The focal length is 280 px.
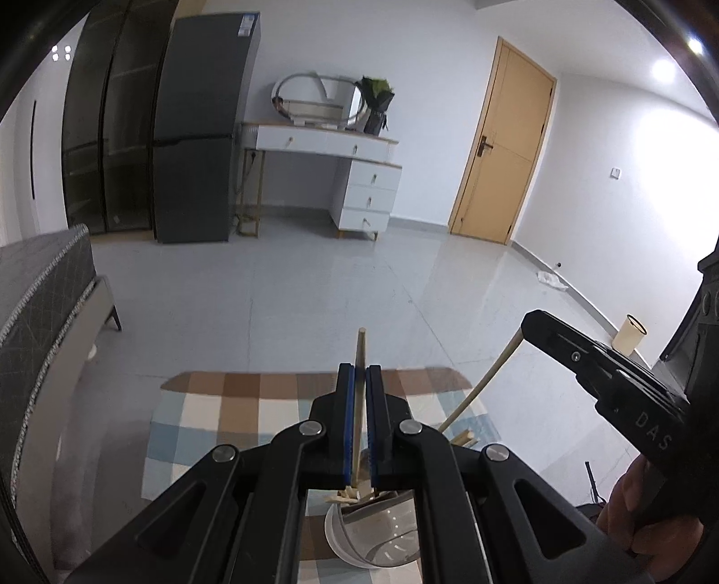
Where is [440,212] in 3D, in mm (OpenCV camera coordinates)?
(743, -740, 2429)

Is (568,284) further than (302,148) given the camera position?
Yes

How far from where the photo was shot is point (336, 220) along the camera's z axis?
1798mm

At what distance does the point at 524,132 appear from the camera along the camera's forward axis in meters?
2.07

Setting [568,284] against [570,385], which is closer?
[570,385]

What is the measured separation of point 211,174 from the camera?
4.108 ft

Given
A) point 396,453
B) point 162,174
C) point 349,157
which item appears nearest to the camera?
point 396,453

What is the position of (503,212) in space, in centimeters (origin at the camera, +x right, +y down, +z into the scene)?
(151.5, -85.9, 258.9)

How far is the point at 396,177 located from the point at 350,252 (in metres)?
0.56

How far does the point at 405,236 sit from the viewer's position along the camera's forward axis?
2190 mm

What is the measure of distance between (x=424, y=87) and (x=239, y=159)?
147.0cm

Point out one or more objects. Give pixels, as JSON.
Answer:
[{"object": "thin pale wooden chopstick", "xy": [360, 354]}, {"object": "smooth round holder", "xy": [372, 535]}]

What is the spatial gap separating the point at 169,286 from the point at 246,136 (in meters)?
0.88

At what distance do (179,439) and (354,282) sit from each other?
1.18m

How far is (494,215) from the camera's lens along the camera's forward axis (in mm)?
2591

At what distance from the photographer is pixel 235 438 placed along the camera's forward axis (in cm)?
32.4

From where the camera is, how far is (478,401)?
0.47 m

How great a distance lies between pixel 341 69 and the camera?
1493 millimetres
